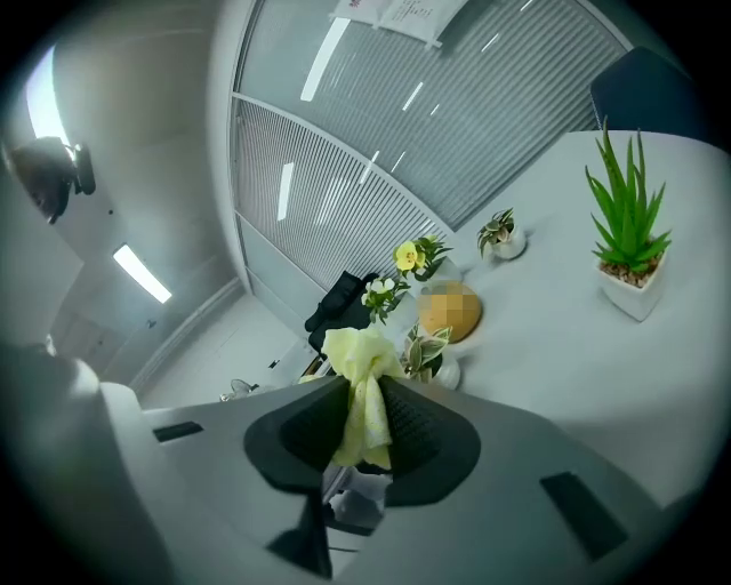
- Please verify whether the lens is less than 74 cm from the spot at (x=265, y=239). Yes or no?
- No
- Could you estimate how far the spot at (x=442, y=221) is from the camera?
- I'd estimate 67.5 cm.
- The spot at (x=346, y=221) is further than the spot at (x=403, y=136) by how much?
- That's about 40.9 cm.
- the camera and the spot at (x=462, y=346) more than 9 cm apart? Yes or no?
- Yes
- is the spot at (x=249, y=166) behind the spot at (x=239, y=234) depth-wise
Yes or no?
- No
- Based on this photo, what's the distance between the spot at (x=462, y=346) and the spot at (x=442, y=221)?
- They're about 62.2 cm apart.
- Determine the distance from the spot at (x=403, y=136) to the spot at (x=265, y=239).
- roughly 153.4 cm
